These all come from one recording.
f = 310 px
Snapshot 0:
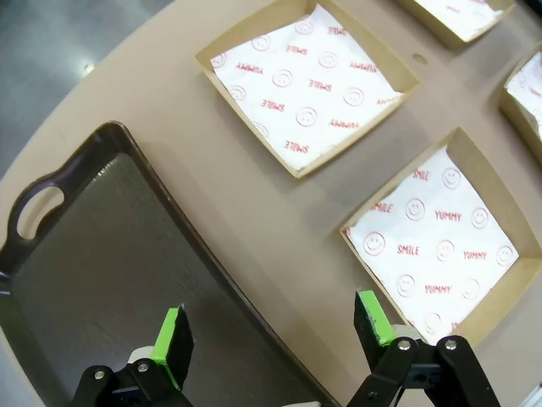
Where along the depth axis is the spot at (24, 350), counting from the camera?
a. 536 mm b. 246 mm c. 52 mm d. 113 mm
b
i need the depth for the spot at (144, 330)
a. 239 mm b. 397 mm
a
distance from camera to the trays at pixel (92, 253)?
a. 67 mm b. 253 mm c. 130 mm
b
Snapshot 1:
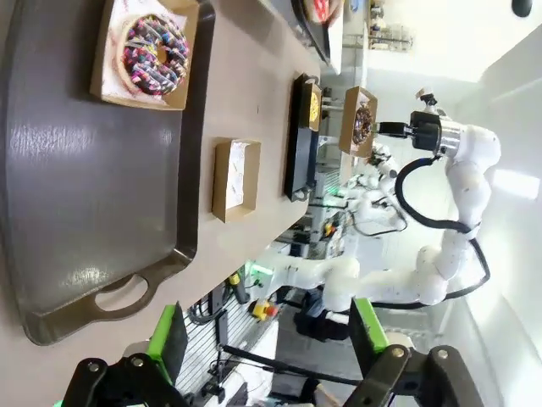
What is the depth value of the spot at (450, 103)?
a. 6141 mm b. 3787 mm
b
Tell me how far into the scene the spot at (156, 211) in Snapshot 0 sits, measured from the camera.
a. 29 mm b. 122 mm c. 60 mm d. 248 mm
d
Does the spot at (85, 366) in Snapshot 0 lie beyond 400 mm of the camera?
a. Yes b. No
b
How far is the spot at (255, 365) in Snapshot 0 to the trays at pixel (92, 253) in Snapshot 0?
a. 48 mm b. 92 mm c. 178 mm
c
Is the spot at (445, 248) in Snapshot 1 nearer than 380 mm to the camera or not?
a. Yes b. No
b
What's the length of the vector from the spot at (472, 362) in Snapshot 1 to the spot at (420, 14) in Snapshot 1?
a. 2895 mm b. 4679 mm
b
